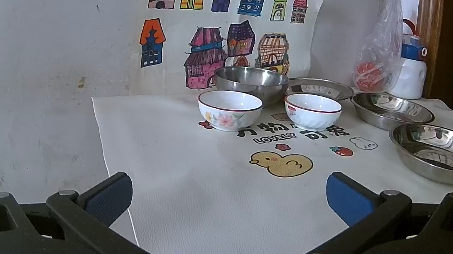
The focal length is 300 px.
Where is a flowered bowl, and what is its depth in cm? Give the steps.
Pixel: (226, 115)
Edges: (199, 108), (260, 113)
Apparent size = √((260 − 199)² + (113 − 108)²) = 61 px
Physical size ≈ 7.9 cm
Distance from the camera = focal length × physical size ÷ apparent size = 300 × 7.9 ÷ 61 = 38.9 cm
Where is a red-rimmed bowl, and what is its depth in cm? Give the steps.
Pixel: (309, 111)
Edges: (285, 109), (339, 115)
Apparent size = √((339 − 285)² + (115 − 109)²) = 54 px
Physical size ≈ 7.8 cm
Distance from the camera = focal length × physical size ÷ apparent size = 300 × 7.8 ÷ 54 = 43.3 cm
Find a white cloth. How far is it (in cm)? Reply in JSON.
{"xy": [202, 200], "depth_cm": 25.3}
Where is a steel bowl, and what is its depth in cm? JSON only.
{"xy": [430, 149], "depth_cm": 36.7}
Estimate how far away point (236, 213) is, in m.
0.241
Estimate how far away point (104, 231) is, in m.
0.070
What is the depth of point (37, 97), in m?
0.421
